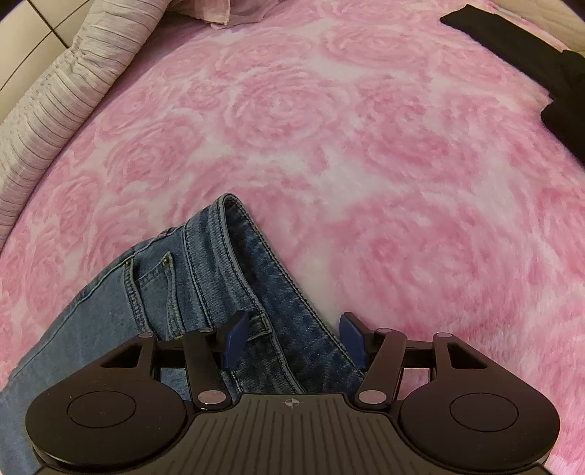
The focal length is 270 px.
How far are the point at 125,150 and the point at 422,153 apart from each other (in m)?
0.315

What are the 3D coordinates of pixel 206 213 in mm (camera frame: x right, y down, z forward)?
(-62, -28, 187)

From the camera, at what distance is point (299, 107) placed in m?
0.224

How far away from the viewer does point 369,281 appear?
0.531ft

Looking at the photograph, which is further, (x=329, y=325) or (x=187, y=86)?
(x=187, y=86)

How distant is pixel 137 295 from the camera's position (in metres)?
0.188

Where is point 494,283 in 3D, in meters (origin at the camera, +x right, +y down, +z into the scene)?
(0.130, 0.020, 0.139)

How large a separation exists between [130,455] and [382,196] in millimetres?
189

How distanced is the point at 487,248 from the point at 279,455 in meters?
0.174

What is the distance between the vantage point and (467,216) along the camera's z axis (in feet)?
0.517

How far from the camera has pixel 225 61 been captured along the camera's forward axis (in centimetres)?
28.1

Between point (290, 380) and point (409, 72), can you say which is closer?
point (290, 380)

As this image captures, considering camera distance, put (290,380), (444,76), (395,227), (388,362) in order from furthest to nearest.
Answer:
(444,76), (395,227), (290,380), (388,362)

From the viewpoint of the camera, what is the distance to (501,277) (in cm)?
13.9

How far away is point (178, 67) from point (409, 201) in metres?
0.364

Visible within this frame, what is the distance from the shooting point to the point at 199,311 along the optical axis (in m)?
0.168

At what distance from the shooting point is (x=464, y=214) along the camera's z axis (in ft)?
0.520

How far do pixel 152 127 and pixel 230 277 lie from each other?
8.99 inches

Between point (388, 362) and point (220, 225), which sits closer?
point (388, 362)

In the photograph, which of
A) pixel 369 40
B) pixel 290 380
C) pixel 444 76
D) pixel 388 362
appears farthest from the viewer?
pixel 369 40

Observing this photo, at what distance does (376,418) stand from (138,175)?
29.0cm

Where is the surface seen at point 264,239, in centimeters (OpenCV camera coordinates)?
(-1.9, -0.9, 18.9)

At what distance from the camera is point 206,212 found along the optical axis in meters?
0.187
